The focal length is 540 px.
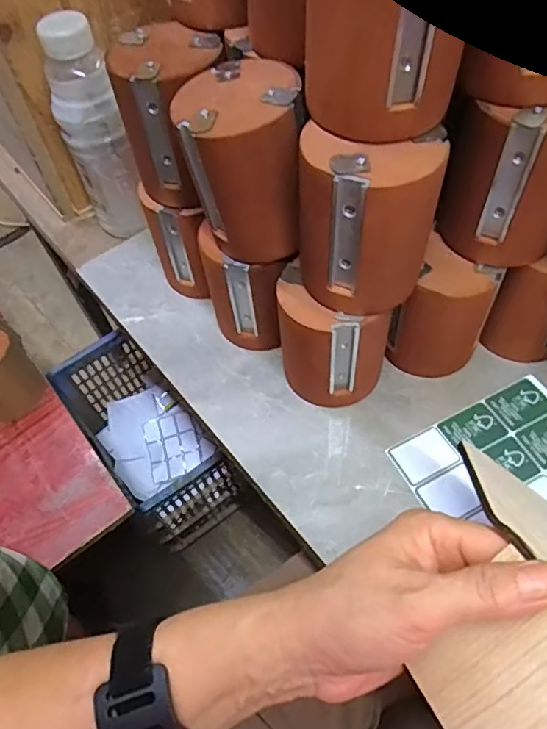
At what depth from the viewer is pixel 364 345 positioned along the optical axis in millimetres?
365

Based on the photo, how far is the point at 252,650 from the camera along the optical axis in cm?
25.1

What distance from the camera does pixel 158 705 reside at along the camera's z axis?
0.787ft

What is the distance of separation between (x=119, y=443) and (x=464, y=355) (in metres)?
0.837

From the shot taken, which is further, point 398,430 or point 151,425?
point 151,425

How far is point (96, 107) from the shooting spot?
0.452 meters

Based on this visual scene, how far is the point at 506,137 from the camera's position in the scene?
0.292m

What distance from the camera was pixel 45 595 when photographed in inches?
22.85

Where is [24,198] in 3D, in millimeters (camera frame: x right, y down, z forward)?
(-284, -189, 616)

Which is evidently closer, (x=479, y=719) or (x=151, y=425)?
(x=479, y=719)

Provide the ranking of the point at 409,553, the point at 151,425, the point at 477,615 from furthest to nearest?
the point at 151,425 > the point at 409,553 > the point at 477,615

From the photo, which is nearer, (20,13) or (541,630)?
(541,630)

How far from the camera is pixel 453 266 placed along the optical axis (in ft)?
1.205

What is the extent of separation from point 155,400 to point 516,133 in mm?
940

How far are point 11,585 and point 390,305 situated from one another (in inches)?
17.77

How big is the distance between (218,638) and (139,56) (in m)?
0.353

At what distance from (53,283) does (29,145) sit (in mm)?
1081

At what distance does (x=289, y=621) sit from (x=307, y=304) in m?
0.193

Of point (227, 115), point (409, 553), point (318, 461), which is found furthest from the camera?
point (318, 461)

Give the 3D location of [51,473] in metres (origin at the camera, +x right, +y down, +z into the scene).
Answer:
(-0.285, 0.140, 0.692)

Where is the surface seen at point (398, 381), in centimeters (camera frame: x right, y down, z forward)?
(10.1, 1.3, 43.6)

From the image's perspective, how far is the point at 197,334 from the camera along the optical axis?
0.475m

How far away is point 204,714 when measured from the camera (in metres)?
0.255
